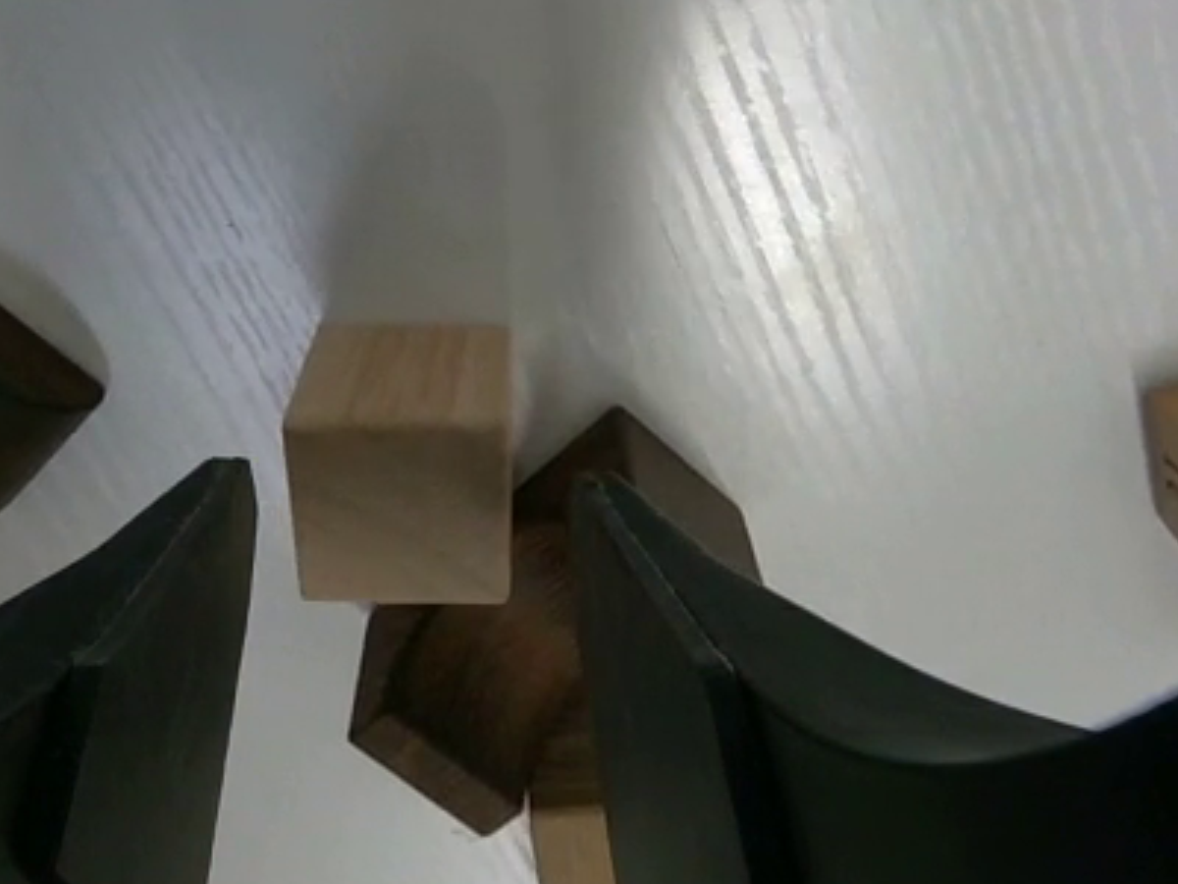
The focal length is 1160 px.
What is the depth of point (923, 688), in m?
0.08
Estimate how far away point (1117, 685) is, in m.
0.19
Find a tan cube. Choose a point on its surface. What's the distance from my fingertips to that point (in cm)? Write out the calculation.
Where the fingertips would meet: at (400, 498), depth ≈ 14.9 cm
Tan cube: at (396, 425), depth ≈ 14.0 cm
Ahead = object depth − fingertip depth = 14.0 − 14.9 = -0.9 cm
Right of the fingertips ≈ 0.0 cm
Down from the fingertips ≈ -1.0 cm
Distance = √(ahead² + right² + down²) = √((-0.9)² + 0.0² + (-1.0)²) = 1.3 cm
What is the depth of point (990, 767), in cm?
4.2
